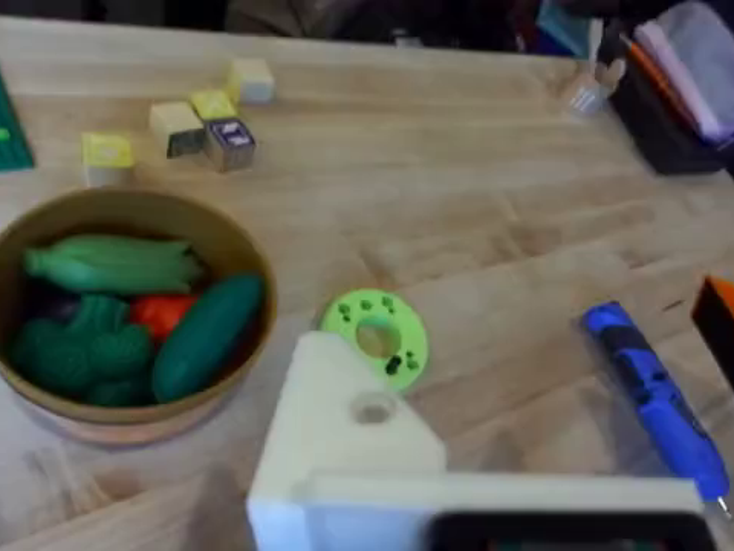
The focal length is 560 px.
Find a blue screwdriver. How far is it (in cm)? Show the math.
Location: (655, 414)
Edge pixels: (593, 306), (729, 515)
Size in pixels = √((729 − 593)² + (515 − 306)²) = 249 px
True size ≈ 23.5 cm
Distance = focal length × true size / size in pixels = 560 × 23.5 / 249 = 52.9 cm
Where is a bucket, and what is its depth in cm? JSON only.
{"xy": [113, 421], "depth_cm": 27.3}
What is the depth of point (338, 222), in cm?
50.2
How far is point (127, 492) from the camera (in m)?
0.33
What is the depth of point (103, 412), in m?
0.26
